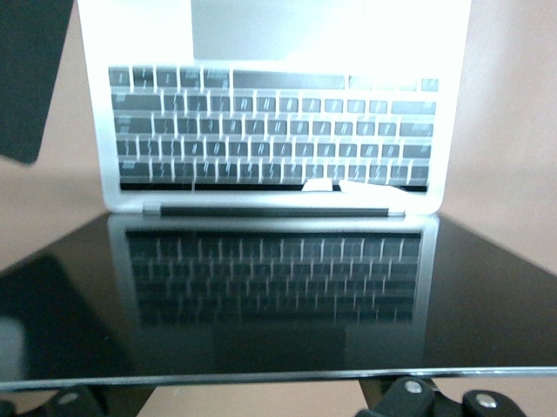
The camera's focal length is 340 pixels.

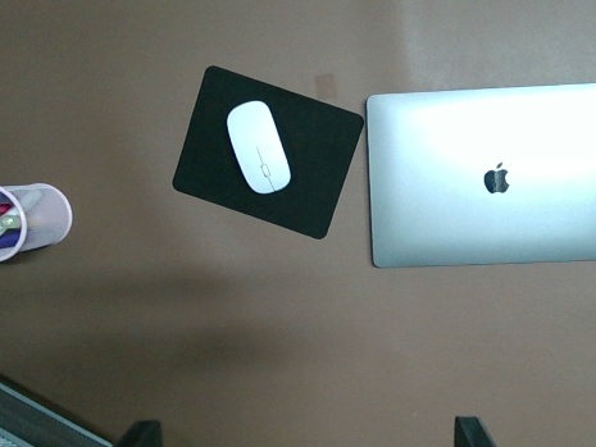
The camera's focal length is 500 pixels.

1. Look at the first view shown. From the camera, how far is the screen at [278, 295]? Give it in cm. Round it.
About 17 cm.
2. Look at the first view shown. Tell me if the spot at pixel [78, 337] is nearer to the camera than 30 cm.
Yes.
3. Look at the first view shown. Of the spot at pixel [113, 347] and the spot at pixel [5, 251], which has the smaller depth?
The spot at pixel [113, 347].
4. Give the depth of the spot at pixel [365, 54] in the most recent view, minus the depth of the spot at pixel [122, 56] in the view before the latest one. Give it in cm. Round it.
33 cm.
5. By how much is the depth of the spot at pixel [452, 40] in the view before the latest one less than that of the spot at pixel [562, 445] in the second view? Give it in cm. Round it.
34 cm.
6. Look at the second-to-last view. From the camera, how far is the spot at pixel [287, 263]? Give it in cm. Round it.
About 21 cm.
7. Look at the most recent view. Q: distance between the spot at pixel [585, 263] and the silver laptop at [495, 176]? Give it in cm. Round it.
About 16 cm.
